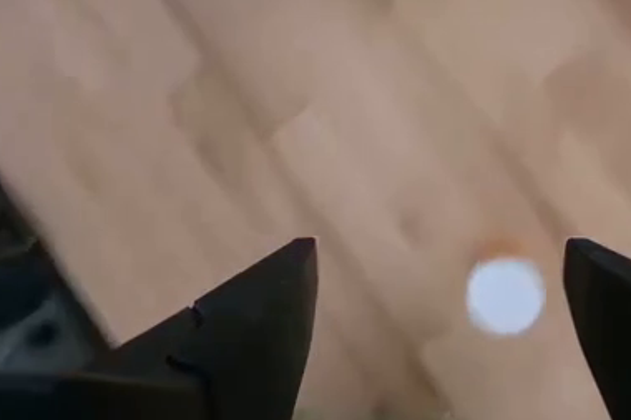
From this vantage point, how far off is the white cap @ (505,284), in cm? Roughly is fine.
32 centimeters
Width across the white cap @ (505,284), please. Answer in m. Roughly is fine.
0.04 meters
